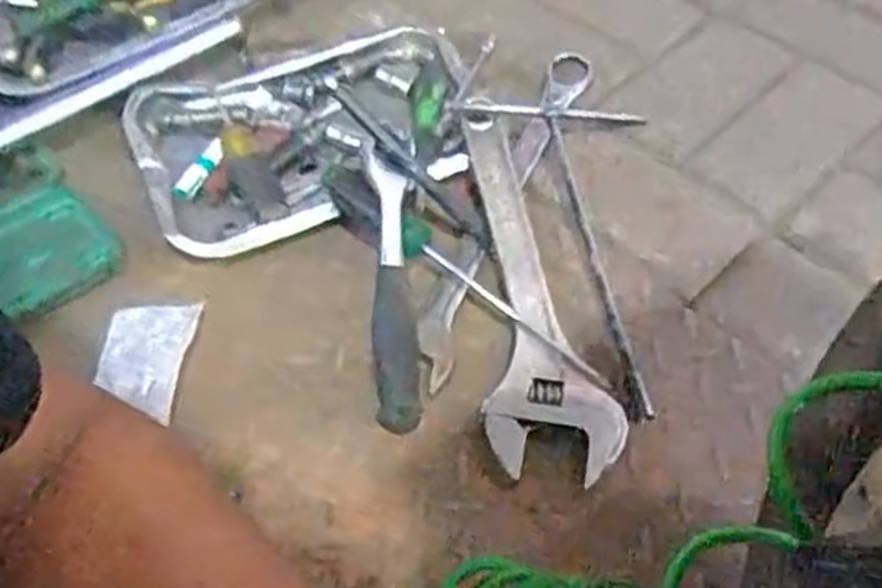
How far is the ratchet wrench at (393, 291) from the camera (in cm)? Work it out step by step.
Edge pixels: (390, 164), (399, 435)
Physical size across the line of sight ≈ 20.8 cm
Size in the image = √((399 - 390)² + (435 - 164)²) = 271 px
Focal length ≈ 890 px
Depth = focal length × physical size / size in the image = 890 × 20.8 / 271 = 68.3 cm
